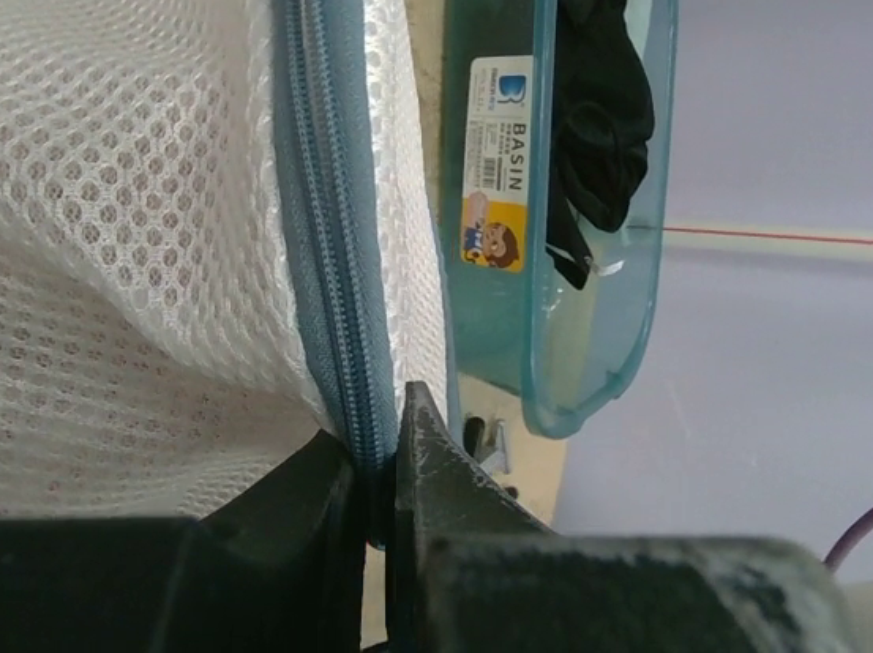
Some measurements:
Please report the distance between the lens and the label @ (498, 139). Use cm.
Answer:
I'd estimate 39.7 centimeters.
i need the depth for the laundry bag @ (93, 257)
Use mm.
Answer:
Maybe 113 millimeters.
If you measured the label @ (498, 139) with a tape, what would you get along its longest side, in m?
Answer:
I'd say 0.122 meters.
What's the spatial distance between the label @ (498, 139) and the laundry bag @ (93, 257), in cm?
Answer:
Roughly 31.1 centimeters in a straight line.
